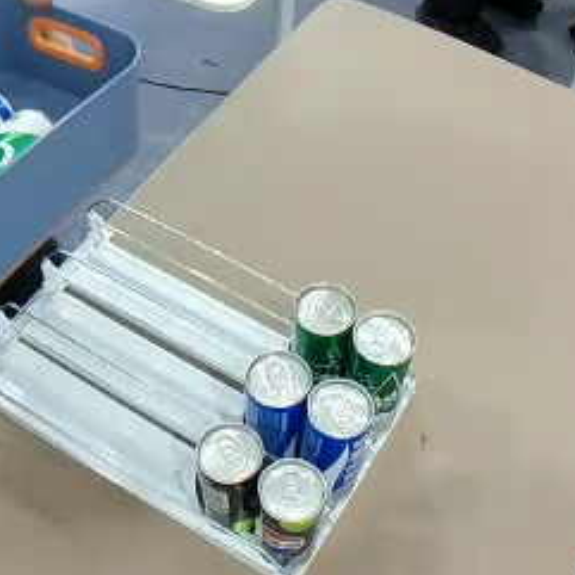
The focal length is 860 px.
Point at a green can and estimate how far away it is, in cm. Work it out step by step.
Pixel: (382, 332)
Edge pixels: (376, 404), (387, 314)
Size in pixels = √((387 - 376)² + (404 - 314)²) = 91 px
True size ≈ 7.7 cm
Depth = focal length × true size / size in pixels = 860 × 7.7 / 91 = 72.8 cm
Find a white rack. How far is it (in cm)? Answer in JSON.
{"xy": [139, 337], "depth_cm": 82.8}
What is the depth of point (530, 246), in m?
0.926
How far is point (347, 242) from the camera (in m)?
0.907
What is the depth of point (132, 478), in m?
0.752
